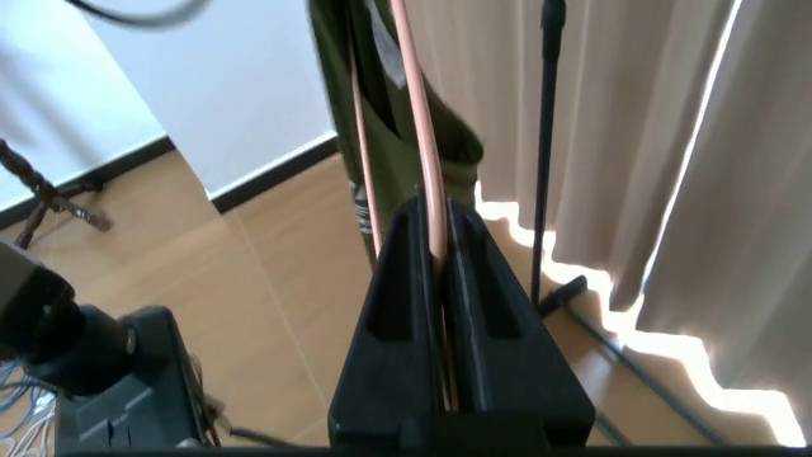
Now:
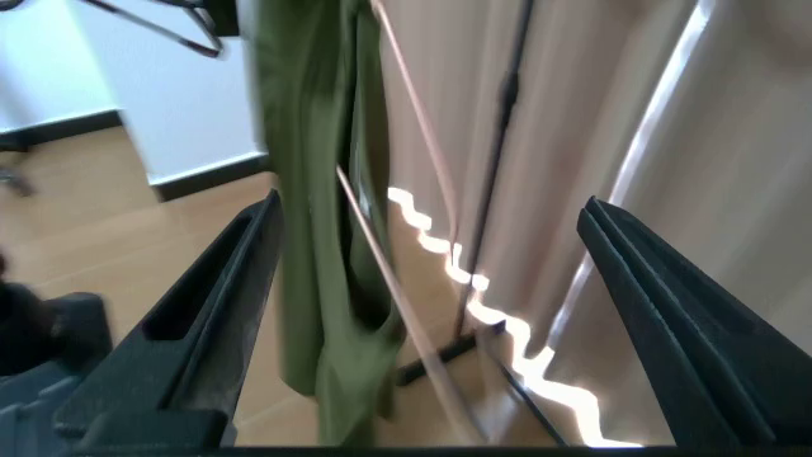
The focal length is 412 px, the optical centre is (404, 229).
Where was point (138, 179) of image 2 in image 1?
[198, 196]
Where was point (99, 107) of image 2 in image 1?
[152, 136]
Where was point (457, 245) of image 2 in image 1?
[514, 204]
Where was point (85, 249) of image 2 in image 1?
[163, 269]
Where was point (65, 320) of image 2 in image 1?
[137, 334]
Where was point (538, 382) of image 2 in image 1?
[633, 337]
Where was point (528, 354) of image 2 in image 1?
[616, 307]
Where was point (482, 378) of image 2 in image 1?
[569, 342]
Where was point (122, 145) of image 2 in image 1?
[179, 167]
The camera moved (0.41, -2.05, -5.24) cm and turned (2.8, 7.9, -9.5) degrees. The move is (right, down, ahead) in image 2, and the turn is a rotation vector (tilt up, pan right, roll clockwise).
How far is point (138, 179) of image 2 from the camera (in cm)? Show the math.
Match in image 1: (198, 196)
Lens distortion: small
With the camera's turn undone = (198, 196) rotated by (-2.8, -7.9, 9.5) degrees = (130, 173)
Disparity in x = 130 − 138 = -8 px, too small to triangulate
Depth by eye ≈ 180.2 cm
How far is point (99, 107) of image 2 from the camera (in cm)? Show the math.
Match in image 1: (152, 136)
Lens distortion: small
With the camera's turn undone = (152, 136) rotated by (-2.8, -7.9, 9.5) degrees = (90, 100)
Disparity in x = 90 − 99 = -9 px, too small to triangulate
Depth by eye ≈ 206.0 cm
